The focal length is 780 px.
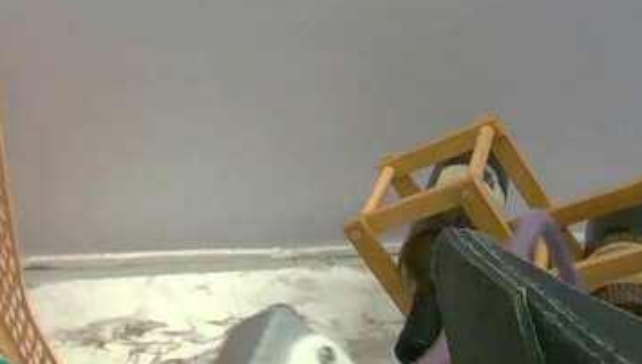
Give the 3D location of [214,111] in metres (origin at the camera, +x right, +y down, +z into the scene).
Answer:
(-0.107, -0.070, 0.767)

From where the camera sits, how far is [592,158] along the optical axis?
96.4cm

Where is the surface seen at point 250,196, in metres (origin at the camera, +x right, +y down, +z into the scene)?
(-0.078, 0.015, 0.843)

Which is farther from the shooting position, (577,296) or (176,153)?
(176,153)

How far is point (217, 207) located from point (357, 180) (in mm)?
157

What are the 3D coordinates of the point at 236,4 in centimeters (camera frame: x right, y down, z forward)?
(-7.9, -16.2, 70.5)

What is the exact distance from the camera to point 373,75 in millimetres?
797

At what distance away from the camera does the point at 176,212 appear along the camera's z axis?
828 millimetres

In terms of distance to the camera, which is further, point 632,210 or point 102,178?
point 102,178

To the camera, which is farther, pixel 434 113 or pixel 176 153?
pixel 434 113

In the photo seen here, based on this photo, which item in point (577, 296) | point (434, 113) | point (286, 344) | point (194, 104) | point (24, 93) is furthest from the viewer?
point (434, 113)

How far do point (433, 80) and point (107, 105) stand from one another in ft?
1.095

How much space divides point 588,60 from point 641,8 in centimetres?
7.4

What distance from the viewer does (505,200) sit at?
0.755 meters

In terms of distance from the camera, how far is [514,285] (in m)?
0.115

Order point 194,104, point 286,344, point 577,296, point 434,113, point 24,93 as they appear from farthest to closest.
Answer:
point 434,113 → point 194,104 → point 24,93 → point 286,344 → point 577,296

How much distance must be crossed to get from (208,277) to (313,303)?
11.3 centimetres

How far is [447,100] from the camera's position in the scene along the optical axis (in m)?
0.845

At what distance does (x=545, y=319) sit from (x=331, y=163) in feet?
2.452

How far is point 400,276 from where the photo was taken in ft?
2.181

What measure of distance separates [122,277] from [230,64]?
251 millimetres

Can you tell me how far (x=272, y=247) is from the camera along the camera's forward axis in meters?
0.893

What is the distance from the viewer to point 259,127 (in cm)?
79.3
